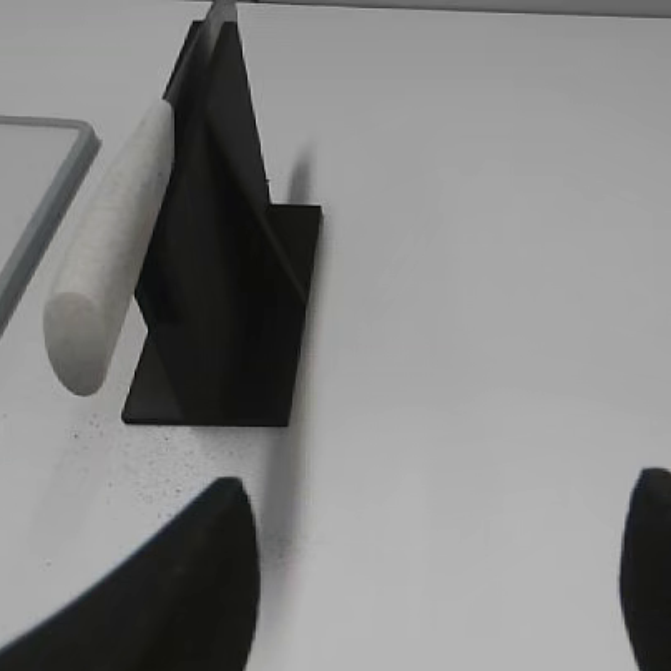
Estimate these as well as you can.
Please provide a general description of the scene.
A black stand sits on a white surface, with a tool or utensil that has a pale, rounded handle resting against it. Part of a flat, grey-rimmed object is visible at the left edge, and small dark specks are scattered near the stand. The dark fingers of a gripper appear at the bottom of the view, and the right side of the surface is mostly empty.

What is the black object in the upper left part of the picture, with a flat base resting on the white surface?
A black stand.

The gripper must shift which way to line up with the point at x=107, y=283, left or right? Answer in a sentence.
The answer is left.

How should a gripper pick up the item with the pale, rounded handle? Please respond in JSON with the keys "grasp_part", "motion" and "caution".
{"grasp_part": "the pale handle, near its middle", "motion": "close the fingers gently around the handle, then lift it slowly away from its support", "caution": "avoid tipping the support, and treat the far end as possibly sharp"}

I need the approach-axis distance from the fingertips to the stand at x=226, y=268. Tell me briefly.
Around 27.0 cm forward.

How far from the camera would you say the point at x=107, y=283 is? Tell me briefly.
Maybe 25.2 cm.

